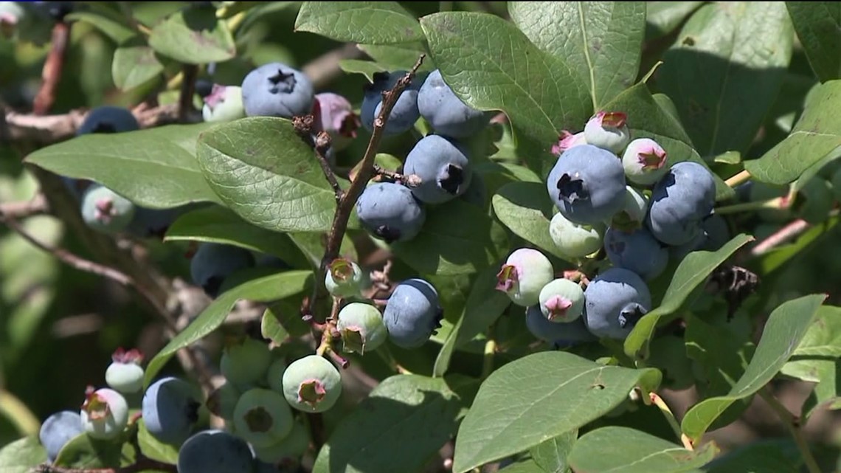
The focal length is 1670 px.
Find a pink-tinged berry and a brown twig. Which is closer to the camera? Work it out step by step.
Pink-tinged berry: pixel (524, 276), depth: about 30.3 cm
Brown twig: pixel (52, 69), depth: about 44.0 cm
Compare the depths: 30.3 < 44.0
Closer: pink-tinged berry
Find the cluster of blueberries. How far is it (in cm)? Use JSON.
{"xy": [611, 223], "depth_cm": 30.5}
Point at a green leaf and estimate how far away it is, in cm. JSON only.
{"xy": [134, 163], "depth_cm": 34.7}
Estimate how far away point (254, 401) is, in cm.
32.5
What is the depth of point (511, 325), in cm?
33.6
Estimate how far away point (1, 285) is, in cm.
58.5
